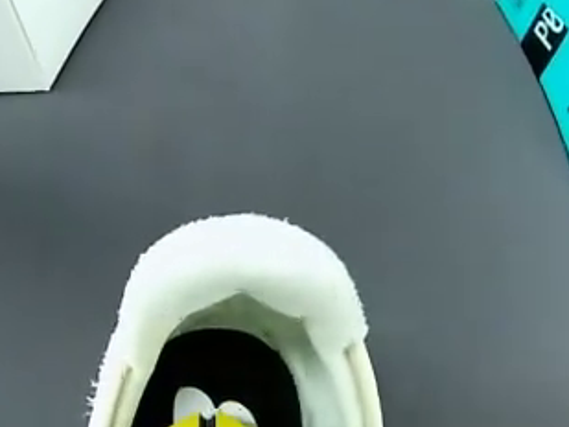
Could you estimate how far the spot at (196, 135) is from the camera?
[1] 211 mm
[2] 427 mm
1
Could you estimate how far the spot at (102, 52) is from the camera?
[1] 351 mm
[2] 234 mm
2
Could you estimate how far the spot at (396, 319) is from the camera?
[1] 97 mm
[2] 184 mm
2
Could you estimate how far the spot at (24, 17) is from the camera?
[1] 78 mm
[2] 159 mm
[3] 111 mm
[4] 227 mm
2
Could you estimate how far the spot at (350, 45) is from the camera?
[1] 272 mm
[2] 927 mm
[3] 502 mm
1
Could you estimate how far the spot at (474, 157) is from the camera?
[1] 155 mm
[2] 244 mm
2
